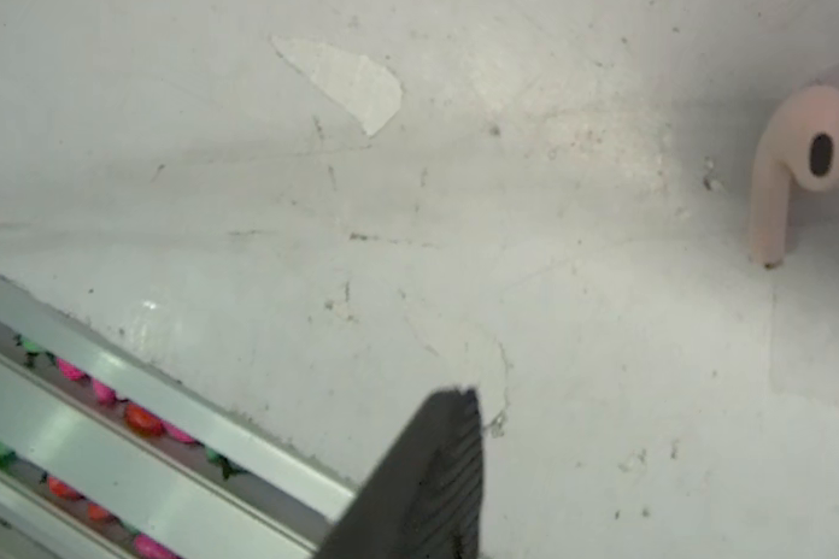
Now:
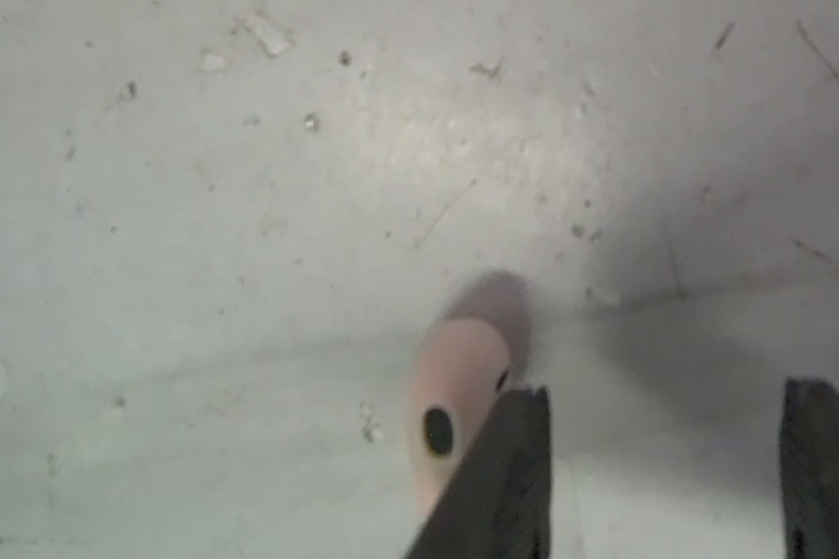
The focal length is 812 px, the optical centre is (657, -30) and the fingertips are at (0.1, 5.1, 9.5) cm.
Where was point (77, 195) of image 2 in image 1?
out of view
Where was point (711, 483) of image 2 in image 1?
out of view
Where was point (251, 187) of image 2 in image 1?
out of view
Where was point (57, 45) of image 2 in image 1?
out of view
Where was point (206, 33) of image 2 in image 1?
out of view
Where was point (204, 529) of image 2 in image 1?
[545, 248]
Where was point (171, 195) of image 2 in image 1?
out of view
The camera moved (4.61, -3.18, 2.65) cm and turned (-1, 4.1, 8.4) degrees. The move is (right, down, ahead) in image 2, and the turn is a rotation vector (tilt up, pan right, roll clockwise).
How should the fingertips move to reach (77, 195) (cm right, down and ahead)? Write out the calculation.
Match in image 1: out of view, so can't triangulate
Depth ≈ 12.2 cm
Right of the camera ≈ -8.7 cm
Down from the camera ≈ 3.2 cm
Offset = (right, down, depth) − fingertips = (-8.7, 3.2, 12.2) − (0.1, 5.1, 9.5) = (-8.8, -1.9, 2.7) cm
Would closing now pinch that exact spot? no
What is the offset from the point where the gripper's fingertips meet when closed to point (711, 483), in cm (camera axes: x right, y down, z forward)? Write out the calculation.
Match in image 1: out of view, so can't triangulate
Depth ≈ 11.2 cm
Right of the camera ≈ 0.8 cm
Down from the camera ≈ 6.6 cm
Offset = (right, down, depth) − fingertips = (0.8, 6.6, 11.2) − (0.1, 5.1, 9.5) = (0.7, 1.5, 1.7) cm
Would closing now pinch that exact spot? no
